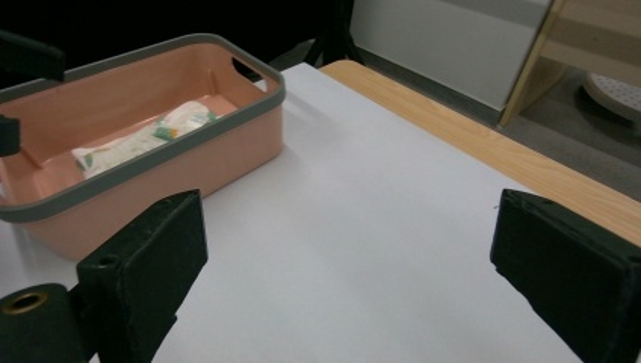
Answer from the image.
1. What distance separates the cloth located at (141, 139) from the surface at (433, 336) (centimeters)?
35.4 centimetres
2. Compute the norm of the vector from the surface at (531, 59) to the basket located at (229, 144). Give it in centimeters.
129.4 centimetres
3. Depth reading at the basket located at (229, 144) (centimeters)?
32.1 centimetres
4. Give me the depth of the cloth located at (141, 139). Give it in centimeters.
37.0 centimetres
